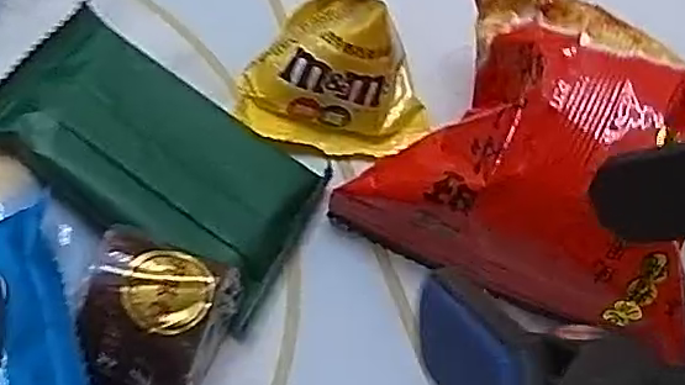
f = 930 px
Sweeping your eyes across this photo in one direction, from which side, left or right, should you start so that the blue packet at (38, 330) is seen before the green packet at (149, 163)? Left.
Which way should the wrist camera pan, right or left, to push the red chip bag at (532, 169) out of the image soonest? Left.
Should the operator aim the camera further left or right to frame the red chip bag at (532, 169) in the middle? Right.
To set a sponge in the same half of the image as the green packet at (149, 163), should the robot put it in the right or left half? Left.
